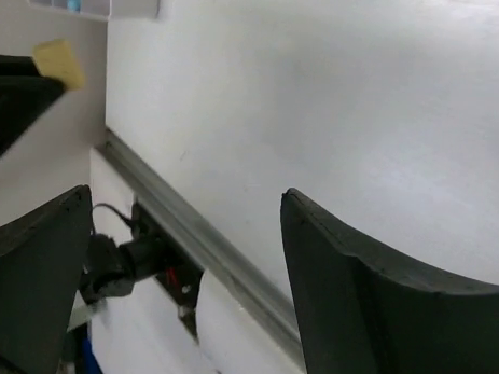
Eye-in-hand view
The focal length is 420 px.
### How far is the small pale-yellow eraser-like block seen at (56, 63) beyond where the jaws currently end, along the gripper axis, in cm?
Something like 12.8 centimeters.

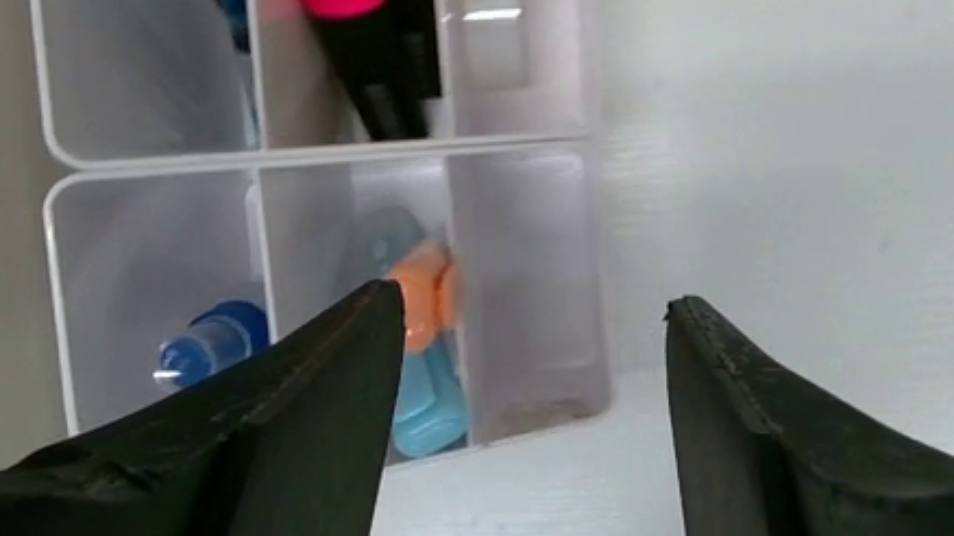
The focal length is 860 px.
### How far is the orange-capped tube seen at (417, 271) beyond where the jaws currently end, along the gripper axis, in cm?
Something like 5.1 centimeters.

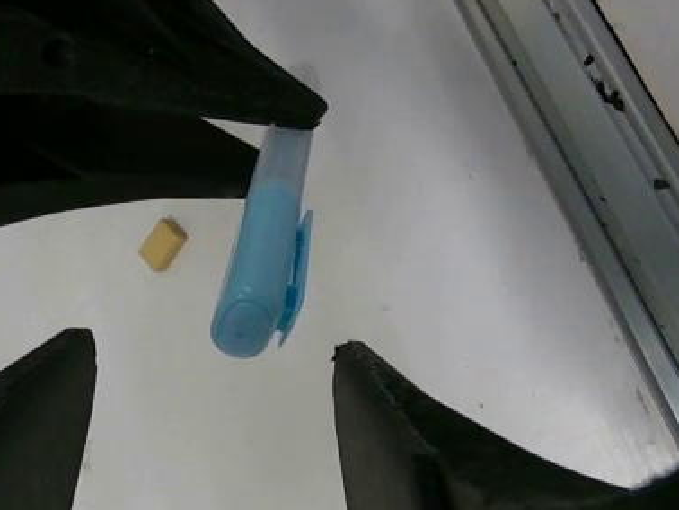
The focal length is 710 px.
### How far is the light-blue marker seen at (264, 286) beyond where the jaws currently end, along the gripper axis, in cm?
Something like 1.6 centimeters.

